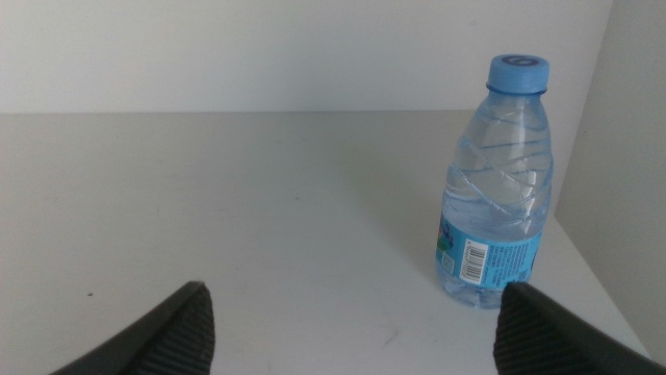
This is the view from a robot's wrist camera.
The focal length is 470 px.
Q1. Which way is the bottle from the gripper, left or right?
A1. right

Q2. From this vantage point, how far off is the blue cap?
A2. 9.7 inches

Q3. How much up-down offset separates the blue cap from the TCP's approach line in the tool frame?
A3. up by 1.8 inches

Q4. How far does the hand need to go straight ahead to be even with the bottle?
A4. 6.2 inches

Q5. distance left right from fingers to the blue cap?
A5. right by 3.6 inches

